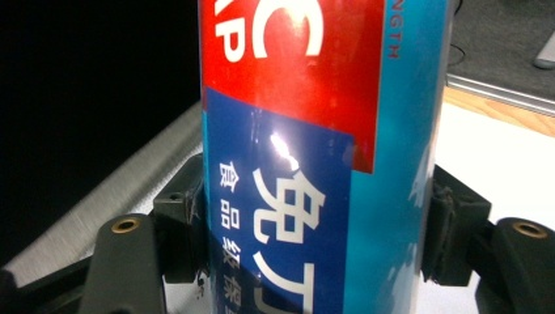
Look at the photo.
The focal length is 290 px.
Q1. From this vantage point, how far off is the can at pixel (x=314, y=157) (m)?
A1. About 0.05 m.

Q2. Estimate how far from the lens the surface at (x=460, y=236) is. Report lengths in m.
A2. About 0.07 m.

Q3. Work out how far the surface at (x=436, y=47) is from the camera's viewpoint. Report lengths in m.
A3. About 0.05 m.

